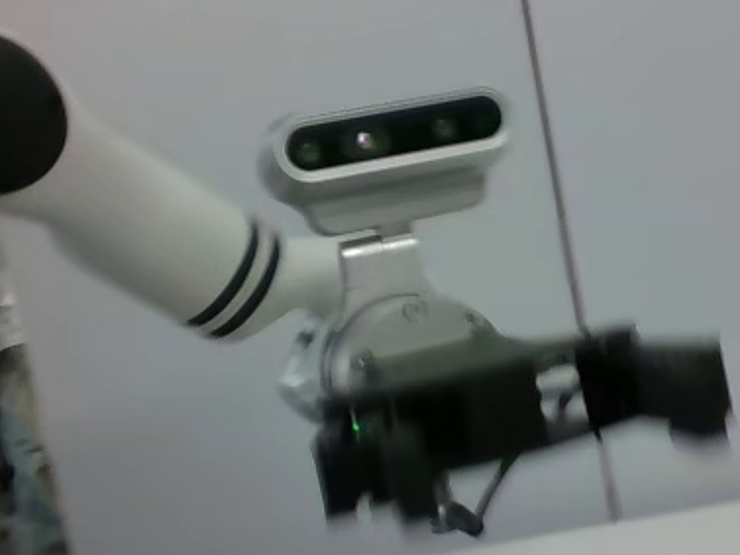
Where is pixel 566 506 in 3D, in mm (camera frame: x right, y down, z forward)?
(138, 162, 825)

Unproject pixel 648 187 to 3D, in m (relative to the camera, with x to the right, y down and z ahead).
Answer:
(0.190, -0.062, 0.800)

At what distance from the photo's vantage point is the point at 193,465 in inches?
33.49

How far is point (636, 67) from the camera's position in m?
0.793

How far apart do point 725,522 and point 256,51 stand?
1.447 ft

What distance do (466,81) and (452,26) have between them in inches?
1.48

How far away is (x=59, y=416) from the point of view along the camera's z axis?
85.8cm

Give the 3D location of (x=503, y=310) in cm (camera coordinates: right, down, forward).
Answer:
(9.2, 2.3, 81.8)

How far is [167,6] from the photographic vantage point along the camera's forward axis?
82.2cm

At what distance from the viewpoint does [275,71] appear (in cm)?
81.9

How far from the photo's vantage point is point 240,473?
84.7cm

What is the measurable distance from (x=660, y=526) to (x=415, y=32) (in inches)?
14.53

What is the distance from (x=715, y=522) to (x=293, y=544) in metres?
0.294

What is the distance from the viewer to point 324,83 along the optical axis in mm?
816

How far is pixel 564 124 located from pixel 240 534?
1.203ft

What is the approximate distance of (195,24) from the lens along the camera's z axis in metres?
0.822

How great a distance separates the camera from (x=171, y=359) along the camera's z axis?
84.4 cm

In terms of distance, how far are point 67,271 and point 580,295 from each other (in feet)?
1.161
